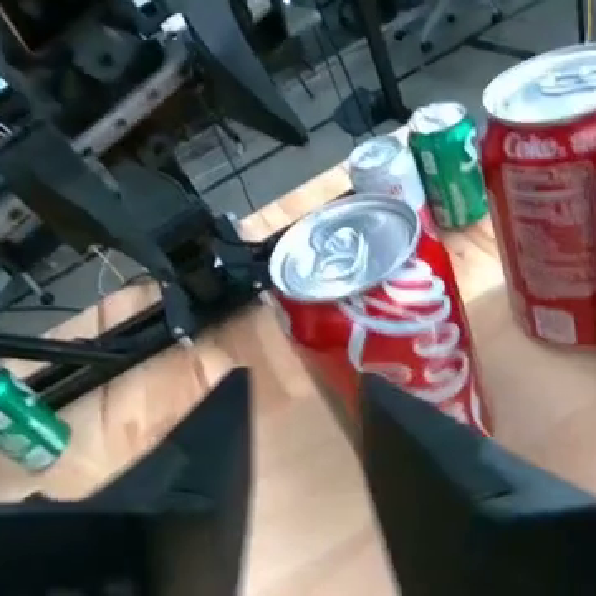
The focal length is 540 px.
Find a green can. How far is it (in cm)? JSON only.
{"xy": [442, 139], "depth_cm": 51.3}
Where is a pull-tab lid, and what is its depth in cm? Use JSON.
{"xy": [571, 81], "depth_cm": 19.8}
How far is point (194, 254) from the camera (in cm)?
60.7
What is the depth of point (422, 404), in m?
0.087
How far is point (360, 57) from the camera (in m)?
3.286
